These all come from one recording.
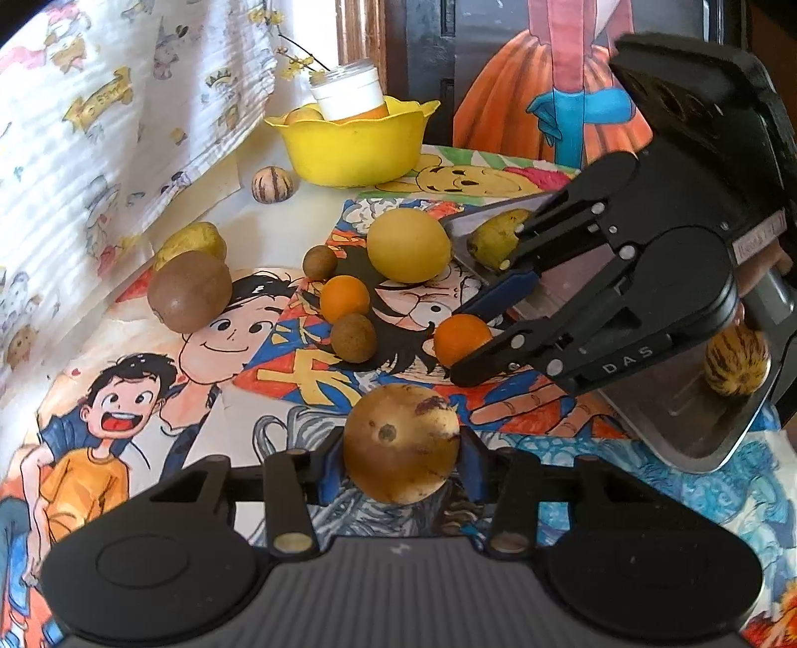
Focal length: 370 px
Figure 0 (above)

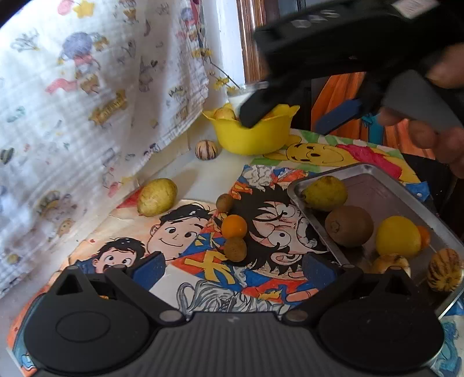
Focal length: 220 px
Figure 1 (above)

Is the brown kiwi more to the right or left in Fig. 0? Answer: left
